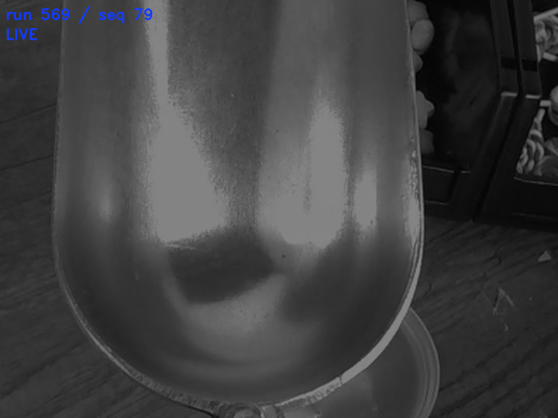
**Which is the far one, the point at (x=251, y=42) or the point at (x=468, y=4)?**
the point at (x=468, y=4)

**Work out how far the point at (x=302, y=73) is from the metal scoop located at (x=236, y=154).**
2.3 centimeters

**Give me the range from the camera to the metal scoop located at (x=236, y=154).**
12.9 centimeters

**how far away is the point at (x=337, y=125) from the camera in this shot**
12.6 centimeters

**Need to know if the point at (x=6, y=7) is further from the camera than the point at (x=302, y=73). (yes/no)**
yes

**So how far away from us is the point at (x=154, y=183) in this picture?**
12.6 centimeters

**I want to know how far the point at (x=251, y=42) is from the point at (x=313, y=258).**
5.1 centimeters

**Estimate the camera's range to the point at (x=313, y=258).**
12.2 centimeters

